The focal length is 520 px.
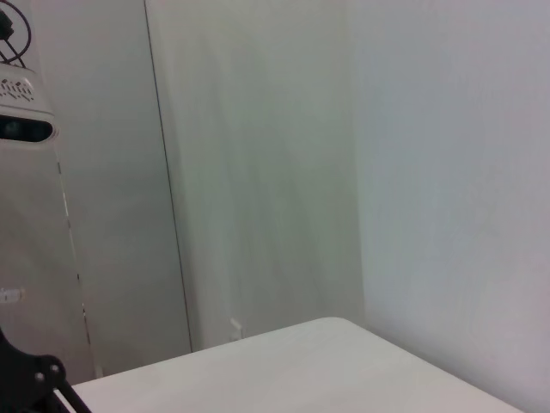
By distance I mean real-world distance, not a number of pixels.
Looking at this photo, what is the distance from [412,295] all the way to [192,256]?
2.517ft

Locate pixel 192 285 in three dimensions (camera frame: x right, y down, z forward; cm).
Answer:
(-23.2, 20.2, 136.6)

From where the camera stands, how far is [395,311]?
2.295 ft

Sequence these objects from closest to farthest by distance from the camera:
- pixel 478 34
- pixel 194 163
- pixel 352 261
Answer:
1. pixel 478 34
2. pixel 352 261
3. pixel 194 163

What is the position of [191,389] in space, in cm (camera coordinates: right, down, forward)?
(-10.3, 20.8, 60.2)

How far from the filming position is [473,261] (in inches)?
22.32

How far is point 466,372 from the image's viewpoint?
60.2 centimetres

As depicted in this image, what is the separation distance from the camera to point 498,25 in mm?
491

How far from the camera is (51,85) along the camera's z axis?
48.99 inches

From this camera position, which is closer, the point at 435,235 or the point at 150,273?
the point at 435,235

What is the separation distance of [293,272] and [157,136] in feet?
2.069

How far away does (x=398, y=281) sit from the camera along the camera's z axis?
0.685 meters

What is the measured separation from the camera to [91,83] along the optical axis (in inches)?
50.44

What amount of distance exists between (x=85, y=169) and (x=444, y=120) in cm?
97.7

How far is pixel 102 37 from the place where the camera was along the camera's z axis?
128.3 cm

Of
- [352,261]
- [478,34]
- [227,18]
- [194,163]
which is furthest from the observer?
[194,163]

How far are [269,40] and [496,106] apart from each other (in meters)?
0.455

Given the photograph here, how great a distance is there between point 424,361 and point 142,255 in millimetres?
901

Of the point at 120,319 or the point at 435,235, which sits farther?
the point at 120,319

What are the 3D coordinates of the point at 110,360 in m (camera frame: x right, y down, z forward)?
(-0.445, 0.400, 1.372)

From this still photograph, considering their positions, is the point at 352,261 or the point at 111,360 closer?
the point at 352,261

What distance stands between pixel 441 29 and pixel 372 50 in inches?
4.43

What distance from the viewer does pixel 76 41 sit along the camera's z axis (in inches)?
49.49
